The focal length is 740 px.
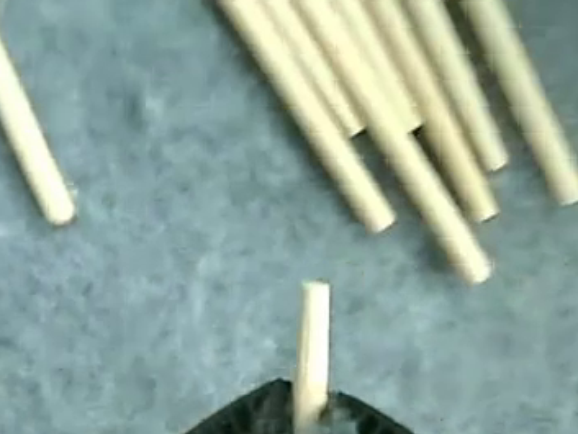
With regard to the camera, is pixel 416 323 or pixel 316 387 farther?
pixel 416 323

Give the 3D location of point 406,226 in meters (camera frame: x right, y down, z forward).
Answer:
(0.025, 0.002, 0.153)

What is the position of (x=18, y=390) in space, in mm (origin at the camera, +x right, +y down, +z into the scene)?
(-56, 36, 158)

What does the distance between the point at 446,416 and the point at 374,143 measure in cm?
6.3

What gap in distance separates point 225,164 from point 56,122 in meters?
0.03

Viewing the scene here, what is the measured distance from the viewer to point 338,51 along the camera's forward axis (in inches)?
5.64

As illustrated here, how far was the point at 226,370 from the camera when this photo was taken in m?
0.16

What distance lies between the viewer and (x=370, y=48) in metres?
0.14

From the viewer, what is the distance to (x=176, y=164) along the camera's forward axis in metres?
0.15

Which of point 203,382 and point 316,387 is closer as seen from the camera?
point 316,387

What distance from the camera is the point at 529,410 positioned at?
16.0cm

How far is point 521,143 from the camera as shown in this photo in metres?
0.15

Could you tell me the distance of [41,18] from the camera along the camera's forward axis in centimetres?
14.6

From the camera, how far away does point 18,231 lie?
0.15 m

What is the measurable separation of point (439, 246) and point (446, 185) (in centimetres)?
1.3

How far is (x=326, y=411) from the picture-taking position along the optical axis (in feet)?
0.39

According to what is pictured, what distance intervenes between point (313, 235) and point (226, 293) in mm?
22

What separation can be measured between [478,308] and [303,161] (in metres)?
0.05

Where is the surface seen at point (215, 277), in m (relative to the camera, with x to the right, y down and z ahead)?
(-0.015, 0.013, 0.154)

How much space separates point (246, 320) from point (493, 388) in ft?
0.19
